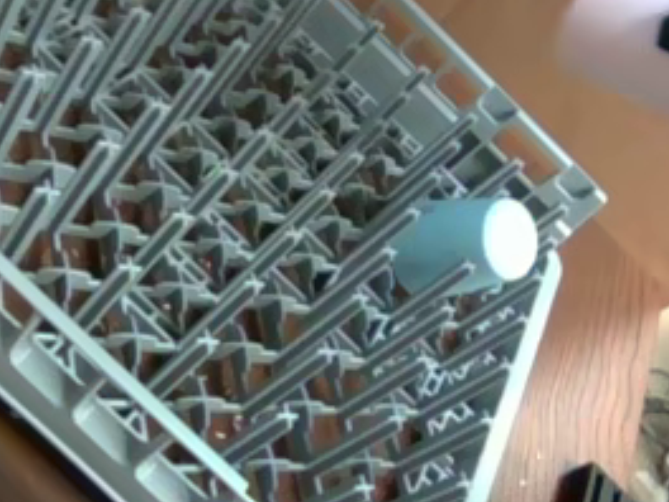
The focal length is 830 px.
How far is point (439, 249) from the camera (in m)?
0.58
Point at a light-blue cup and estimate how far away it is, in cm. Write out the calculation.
Location: (480, 231)
Edge pixels: (394, 245), (535, 245)
Size in pixels = 535 - 394 = 141 px
Real size ≈ 9.9 cm
Depth = focal length * real size / size in pixels = 830 * 9.9 / 141 = 58.3 cm
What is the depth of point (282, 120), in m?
0.63
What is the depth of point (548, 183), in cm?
71.2
